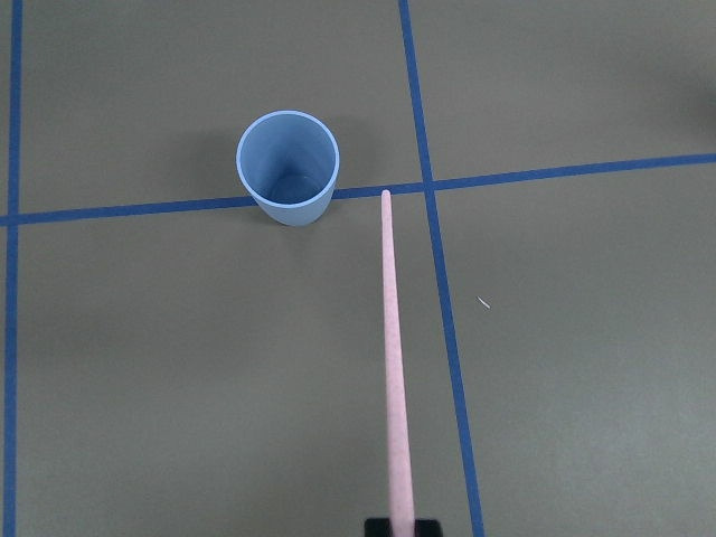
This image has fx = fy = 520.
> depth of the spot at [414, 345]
The depth is 47.7cm.
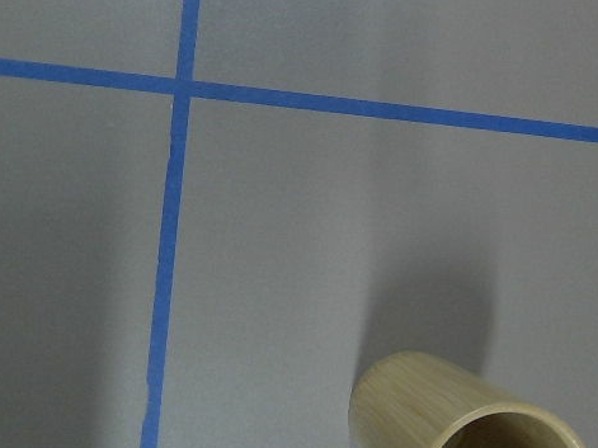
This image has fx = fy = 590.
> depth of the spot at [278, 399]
The depth is 36.3cm.
